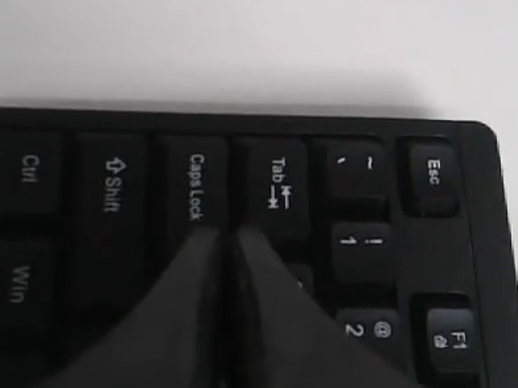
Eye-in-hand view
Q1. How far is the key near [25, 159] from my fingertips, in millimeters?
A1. approx. 59 millimeters

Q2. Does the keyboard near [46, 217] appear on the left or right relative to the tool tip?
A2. left

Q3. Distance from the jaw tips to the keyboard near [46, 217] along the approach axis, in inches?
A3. approx. 1.1 inches

